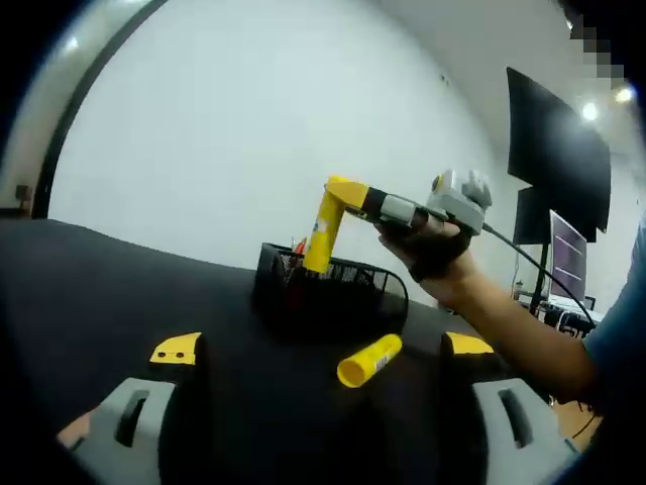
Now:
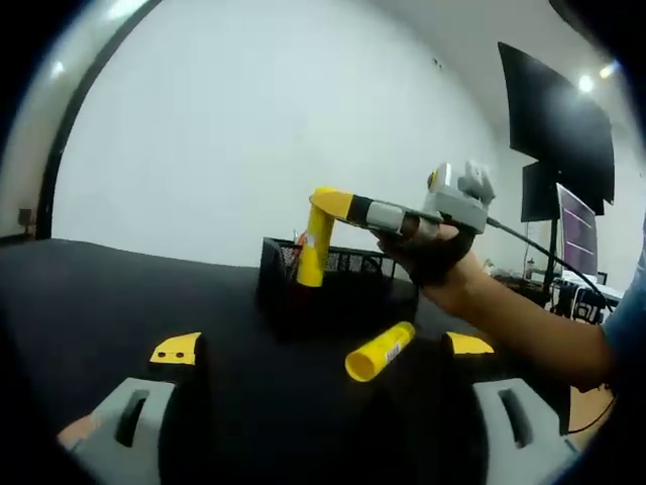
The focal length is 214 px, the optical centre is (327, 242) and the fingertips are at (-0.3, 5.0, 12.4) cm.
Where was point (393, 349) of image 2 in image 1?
[382, 359]
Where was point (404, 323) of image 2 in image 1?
[392, 336]
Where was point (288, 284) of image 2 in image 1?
[285, 288]
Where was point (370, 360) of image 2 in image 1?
[361, 367]
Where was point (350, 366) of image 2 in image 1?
[342, 373]
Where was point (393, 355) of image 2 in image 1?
[381, 364]
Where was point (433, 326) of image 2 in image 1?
[421, 338]
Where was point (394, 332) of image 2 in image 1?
[383, 343]
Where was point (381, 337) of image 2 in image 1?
[371, 347]
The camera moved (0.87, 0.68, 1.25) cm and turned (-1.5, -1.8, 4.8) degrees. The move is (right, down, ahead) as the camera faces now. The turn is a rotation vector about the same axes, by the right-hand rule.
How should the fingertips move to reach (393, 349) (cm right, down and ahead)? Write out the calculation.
Match in image 1: (382, 359)
Lens distortion: too large to triangulate
Estimated depth ≈ 17.6 cm
Right of the camera ≈ 6.2 cm
Down from the camera ≈ 10.0 cm
Offset = (right, down, depth) - fingertips = (6.2, 10.0, 17.6) - (-0.3, 5.0, 12.4) = (6.5, 5.0, 5.2) cm
Between the fingers? no
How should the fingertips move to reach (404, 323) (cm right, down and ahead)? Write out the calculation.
Match in image 1: (392, 336)
Lens distortion: small
Corrected for the turn = (392, 336) rotated by (1.5, 1.8, -4.8) degrees = (406, 324)
Shift in x = 406 - 404 = 2 px, too small to triangulate
Estimated depth ≈ 23.0 cm
Right of the camera ≈ 9.2 cm
Down from the camera ≈ 9.6 cm
Offset = (right, down, depth) - fingertips = (9.2, 9.6, 23.0) - (-0.3, 5.0, 12.4) = (9.5, 4.6, 10.6) cm
Between the fingers? no
